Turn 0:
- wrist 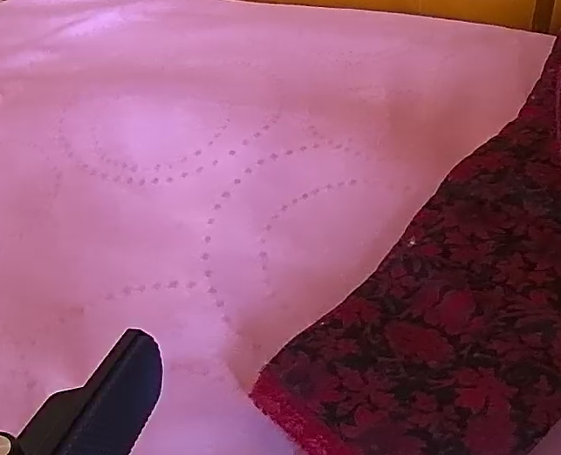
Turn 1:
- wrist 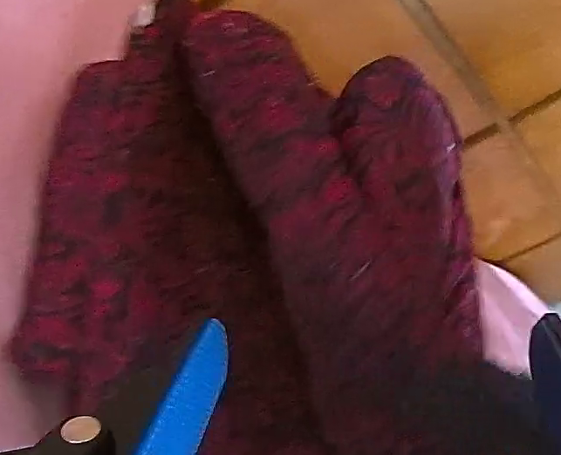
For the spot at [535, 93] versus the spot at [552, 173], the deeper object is the spot at [552, 173].
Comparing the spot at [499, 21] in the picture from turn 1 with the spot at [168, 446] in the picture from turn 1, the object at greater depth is the spot at [499, 21] in the picture from turn 1.
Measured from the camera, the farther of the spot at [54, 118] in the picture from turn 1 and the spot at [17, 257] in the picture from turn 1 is the spot at [54, 118] in the picture from turn 1.
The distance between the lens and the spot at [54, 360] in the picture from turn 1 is 21.2 cm.
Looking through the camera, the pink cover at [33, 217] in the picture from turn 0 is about 29.7 cm away.
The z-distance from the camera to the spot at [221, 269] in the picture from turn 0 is 25.5 cm.
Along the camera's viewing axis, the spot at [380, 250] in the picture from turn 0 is 25.3 cm out.
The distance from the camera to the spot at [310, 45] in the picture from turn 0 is 41.8 cm.
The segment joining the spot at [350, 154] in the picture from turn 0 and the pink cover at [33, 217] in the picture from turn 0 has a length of 19.2 cm.
